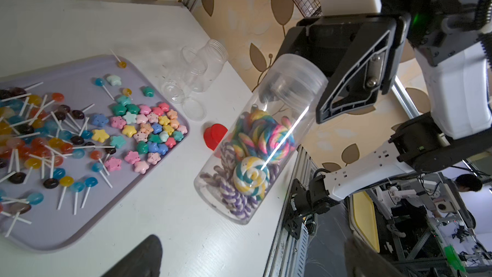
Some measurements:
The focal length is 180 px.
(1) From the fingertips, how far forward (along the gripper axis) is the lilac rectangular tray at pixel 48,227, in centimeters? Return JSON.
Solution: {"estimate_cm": 10.1}
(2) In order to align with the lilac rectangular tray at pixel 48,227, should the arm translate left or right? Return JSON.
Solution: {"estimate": "left"}
